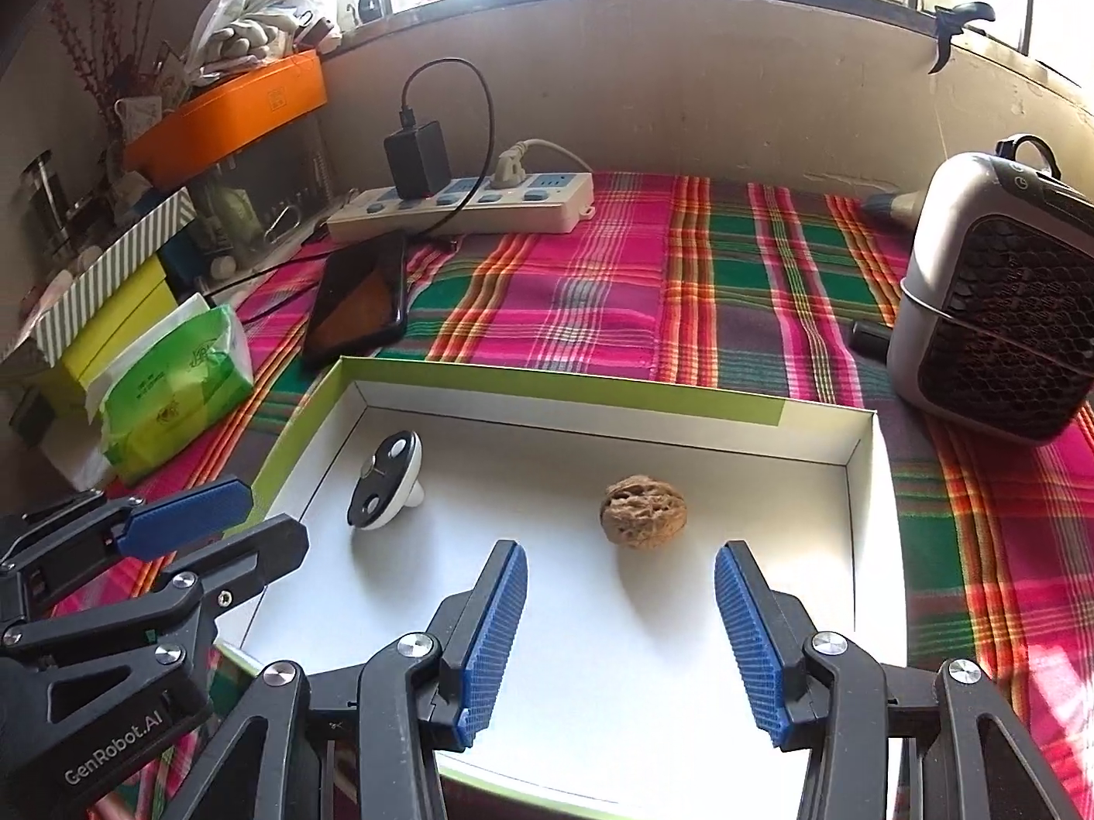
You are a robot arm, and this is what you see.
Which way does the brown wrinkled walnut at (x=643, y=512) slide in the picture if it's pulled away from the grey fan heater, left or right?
Left
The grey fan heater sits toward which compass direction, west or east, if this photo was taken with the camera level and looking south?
West
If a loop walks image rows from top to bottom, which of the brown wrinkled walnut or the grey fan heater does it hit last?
The brown wrinkled walnut
